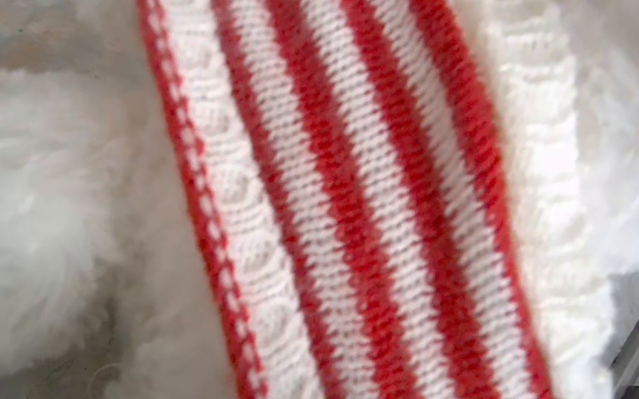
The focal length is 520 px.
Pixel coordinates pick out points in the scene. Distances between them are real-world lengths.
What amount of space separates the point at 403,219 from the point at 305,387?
0.034 m

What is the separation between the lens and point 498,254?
97mm

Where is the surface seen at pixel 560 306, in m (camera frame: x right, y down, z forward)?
(0.047, 0.020, 0.099)

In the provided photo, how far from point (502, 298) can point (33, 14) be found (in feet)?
0.508

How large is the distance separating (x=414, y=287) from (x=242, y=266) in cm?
3.2

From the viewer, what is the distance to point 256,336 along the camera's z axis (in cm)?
9.1

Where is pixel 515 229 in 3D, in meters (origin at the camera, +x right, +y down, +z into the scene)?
(0.037, 0.006, 0.098)

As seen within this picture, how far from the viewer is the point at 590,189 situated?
0.107 metres

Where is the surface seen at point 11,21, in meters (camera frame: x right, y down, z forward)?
(-0.091, -0.049, 0.156)

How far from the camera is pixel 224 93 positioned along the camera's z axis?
0.315 feet

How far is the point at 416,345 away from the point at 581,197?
1.79 inches

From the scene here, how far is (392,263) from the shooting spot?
0.314 ft

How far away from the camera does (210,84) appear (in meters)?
0.095

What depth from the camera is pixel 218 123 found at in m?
0.095

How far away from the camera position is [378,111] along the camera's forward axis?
0.327 feet

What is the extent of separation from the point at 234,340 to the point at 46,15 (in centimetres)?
12.6

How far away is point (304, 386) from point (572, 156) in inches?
2.65

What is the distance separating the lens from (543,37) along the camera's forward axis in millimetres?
103
